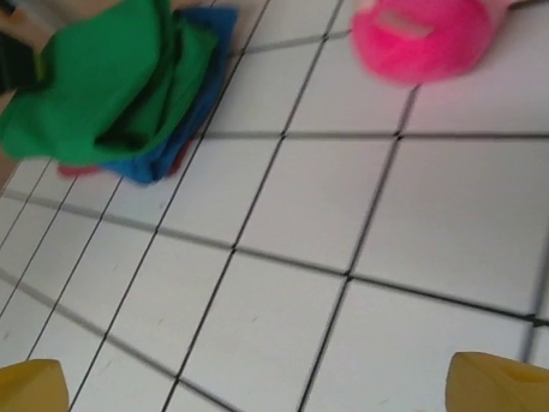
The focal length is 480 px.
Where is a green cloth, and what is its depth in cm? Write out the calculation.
Pixel: (127, 66)
Opposite edges: (35, 155), (184, 19)
Span in the image = √((184 − 35)² + (155 − 19)²) = 202 px
True span ≈ 18.4 cm
Depth = focal length × true span / span in the image = 480 × 18.4 / 202 = 43.7 cm
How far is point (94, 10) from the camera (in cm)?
74.5
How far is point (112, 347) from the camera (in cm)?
38.7
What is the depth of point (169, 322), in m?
0.359
